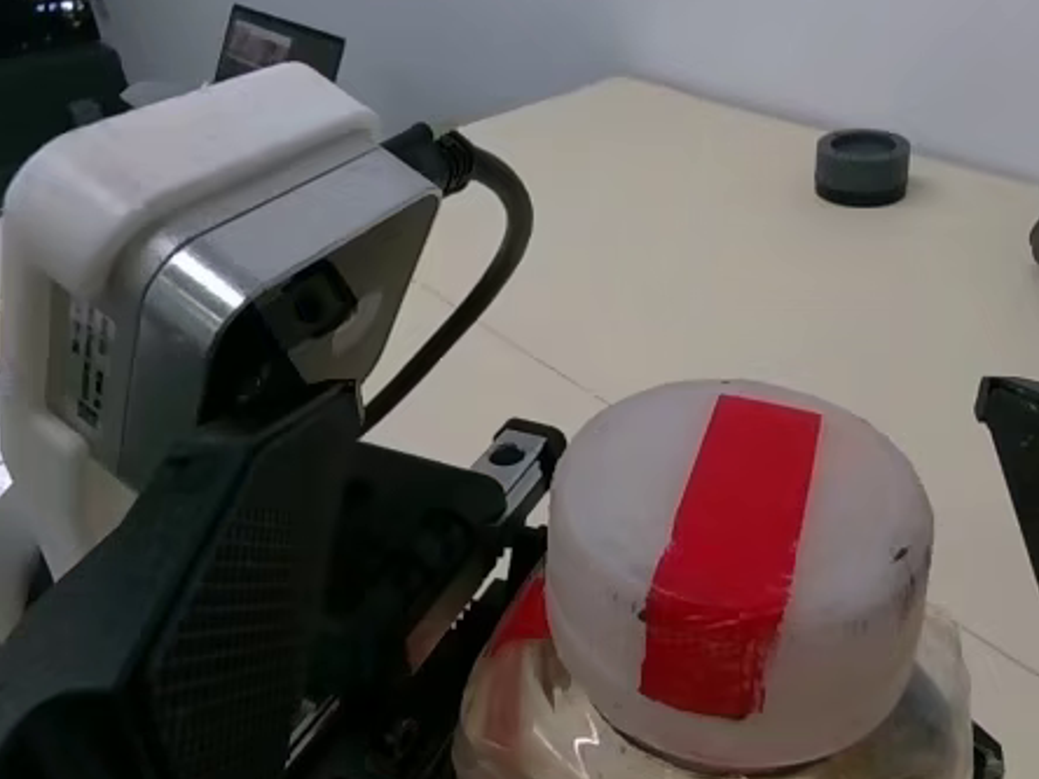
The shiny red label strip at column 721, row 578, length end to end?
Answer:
3.1 cm
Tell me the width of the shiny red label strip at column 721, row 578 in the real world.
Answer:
1.1 cm
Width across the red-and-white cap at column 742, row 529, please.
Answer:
3.6 cm
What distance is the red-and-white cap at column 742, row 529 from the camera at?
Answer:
8.2 cm
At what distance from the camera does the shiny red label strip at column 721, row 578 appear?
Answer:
7.8 cm
